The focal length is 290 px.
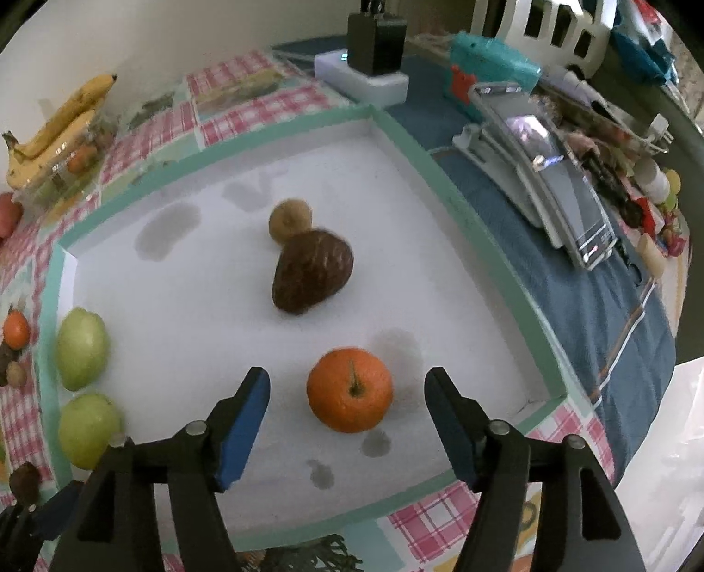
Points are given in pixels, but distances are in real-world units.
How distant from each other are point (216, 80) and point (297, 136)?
0.25 m

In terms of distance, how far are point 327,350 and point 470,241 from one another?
3.84 inches

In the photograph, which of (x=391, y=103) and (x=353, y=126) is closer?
(x=353, y=126)

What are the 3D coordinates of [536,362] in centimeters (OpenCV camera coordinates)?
(9.5, 3.8, 11.9)

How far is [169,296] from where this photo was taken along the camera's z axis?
14.9 centimetres

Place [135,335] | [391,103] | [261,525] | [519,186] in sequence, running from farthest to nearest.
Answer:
[391,103] > [519,186] > [135,335] > [261,525]

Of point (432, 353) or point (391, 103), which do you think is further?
point (391, 103)

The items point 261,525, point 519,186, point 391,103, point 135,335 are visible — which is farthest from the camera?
point 391,103

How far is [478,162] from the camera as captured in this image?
0.20m

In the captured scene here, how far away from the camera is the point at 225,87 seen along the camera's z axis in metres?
0.27

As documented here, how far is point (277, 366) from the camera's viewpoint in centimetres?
13.4

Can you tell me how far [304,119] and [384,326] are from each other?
15.5 centimetres

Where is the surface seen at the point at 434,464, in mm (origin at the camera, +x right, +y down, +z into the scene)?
(41, 85, 114)

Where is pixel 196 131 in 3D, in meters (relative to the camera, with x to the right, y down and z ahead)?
(-0.147, -0.150, 0.213)

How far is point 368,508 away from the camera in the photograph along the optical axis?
90 mm

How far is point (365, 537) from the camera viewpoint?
98 millimetres

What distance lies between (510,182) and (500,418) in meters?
0.17

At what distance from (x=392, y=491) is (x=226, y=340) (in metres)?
0.12

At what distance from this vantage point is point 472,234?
145 millimetres

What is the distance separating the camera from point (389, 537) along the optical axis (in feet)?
0.32

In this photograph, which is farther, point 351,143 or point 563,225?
point 351,143

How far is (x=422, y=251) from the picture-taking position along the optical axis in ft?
0.53

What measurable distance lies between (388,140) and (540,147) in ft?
0.39
